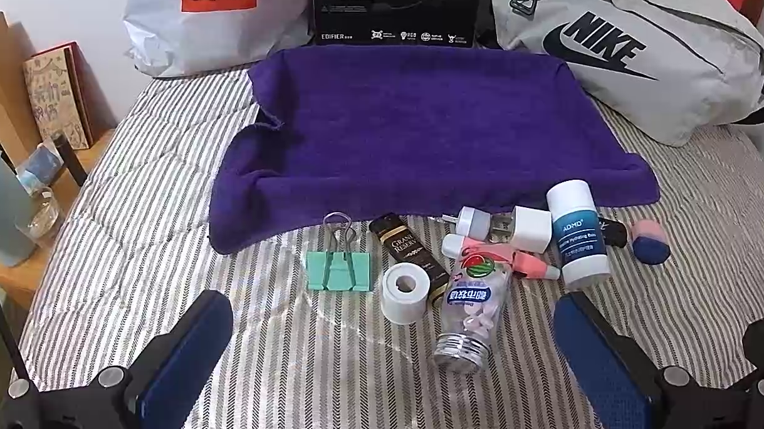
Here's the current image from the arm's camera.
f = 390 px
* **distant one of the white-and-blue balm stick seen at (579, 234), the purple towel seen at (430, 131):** purple towel
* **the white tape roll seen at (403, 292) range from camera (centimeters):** 22.1
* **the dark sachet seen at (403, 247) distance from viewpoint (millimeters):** 266
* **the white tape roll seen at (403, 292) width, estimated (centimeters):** 2.8
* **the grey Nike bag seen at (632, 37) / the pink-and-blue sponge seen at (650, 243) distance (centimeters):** 23.6
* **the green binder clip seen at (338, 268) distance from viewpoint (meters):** 0.248
